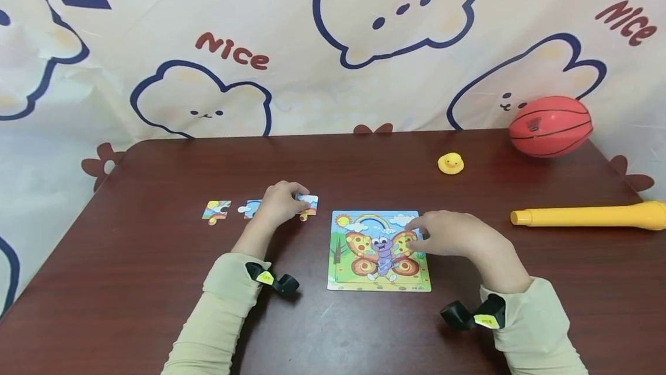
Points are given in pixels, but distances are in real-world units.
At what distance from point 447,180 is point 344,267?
27.5 cm

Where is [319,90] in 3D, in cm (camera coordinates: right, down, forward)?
(-2.6, -21.2, 55.3)

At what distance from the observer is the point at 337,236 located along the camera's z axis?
1.480ft

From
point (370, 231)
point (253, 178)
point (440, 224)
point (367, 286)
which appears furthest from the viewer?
point (253, 178)

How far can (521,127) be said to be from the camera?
503 millimetres

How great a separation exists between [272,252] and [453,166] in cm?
36.1

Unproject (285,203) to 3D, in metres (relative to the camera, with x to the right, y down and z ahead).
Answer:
(-0.070, 0.026, 0.409)

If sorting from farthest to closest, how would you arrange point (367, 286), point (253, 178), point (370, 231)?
point (253, 178) → point (370, 231) → point (367, 286)

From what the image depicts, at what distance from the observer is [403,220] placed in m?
0.466

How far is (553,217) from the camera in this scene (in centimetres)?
42.6

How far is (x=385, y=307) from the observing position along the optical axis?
378mm

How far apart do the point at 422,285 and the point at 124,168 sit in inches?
24.12

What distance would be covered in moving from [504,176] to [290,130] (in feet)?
1.489

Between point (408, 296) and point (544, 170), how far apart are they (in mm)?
415

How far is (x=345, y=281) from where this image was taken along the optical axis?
0.402m

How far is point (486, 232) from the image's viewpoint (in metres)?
0.295

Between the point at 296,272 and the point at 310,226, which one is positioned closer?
the point at 296,272

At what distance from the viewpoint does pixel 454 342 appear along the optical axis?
345mm

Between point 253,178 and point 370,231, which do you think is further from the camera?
point 253,178

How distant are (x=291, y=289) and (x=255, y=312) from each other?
70 mm

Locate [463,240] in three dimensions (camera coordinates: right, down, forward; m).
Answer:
(0.142, 0.064, 0.298)

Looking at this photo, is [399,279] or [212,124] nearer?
[399,279]

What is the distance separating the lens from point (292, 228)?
470 mm
